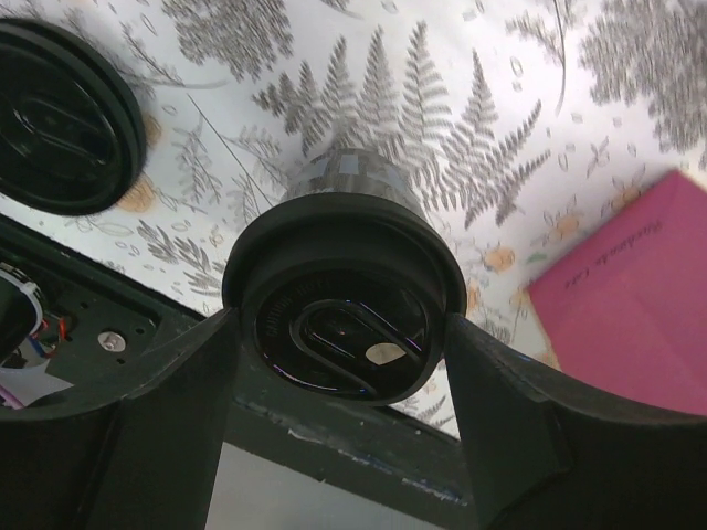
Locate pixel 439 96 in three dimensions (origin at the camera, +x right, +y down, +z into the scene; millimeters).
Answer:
(47, -86, 216)

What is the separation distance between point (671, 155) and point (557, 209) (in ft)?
0.20

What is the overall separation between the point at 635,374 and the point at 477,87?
155 mm

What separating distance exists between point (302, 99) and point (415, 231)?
0.380 ft

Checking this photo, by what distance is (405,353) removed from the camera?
6.17 inches

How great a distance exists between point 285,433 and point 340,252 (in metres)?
0.30

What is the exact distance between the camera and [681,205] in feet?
0.72

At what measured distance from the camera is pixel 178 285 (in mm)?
290

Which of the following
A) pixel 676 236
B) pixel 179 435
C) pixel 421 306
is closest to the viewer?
pixel 179 435

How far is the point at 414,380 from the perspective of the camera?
0.526ft

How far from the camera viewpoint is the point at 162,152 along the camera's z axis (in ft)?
0.78

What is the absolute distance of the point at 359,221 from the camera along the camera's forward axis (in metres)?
0.14

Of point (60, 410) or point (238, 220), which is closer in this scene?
point (60, 410)

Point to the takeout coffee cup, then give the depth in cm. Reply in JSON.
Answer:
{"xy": [345, 260], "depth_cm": 13.3}

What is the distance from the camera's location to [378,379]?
16.4 cm

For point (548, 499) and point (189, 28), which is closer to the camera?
point (548, 499)

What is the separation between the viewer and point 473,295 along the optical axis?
29.0cm

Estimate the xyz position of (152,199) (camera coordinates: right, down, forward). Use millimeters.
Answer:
(-112, -41, 253)
